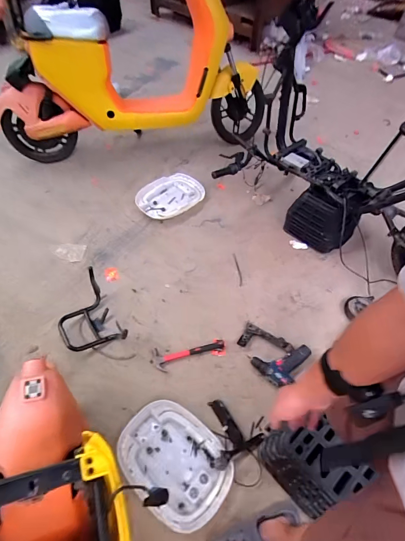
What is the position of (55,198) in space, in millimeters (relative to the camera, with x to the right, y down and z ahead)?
(-775, -380, 1733)

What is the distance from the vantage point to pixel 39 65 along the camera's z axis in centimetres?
145.5

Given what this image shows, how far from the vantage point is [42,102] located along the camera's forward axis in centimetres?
165.3

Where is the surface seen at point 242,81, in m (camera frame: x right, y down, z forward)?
(0.235, -1.118, 1.951)

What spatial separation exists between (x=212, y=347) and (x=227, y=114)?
147.3 centimetres

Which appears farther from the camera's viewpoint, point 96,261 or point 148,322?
point 96,261

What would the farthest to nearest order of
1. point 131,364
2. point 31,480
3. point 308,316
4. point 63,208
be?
1. point 63,208
2. point 308,316
3. point 131,364
4. point 31,480

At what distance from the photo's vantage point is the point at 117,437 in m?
1.090

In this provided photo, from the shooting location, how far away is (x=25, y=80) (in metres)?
1.613

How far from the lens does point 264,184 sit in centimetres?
182.0

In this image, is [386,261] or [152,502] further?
[386,261]

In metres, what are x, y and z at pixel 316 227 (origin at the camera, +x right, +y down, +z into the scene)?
(0.505, -0.188, 1.450)

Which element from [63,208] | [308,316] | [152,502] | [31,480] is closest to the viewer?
[31,480]

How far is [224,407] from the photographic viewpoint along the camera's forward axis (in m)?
1.127

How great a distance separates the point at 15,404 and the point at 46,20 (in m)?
1.574

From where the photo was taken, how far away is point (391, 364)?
0.378 metres

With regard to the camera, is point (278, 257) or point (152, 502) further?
point (278, 257)

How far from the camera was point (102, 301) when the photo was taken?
4.541 ft

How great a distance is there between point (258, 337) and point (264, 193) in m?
0.863

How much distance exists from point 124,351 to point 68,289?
40.8 cm

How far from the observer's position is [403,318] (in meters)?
0.334

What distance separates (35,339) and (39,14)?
1.380 metres

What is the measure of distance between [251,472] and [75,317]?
843 mm
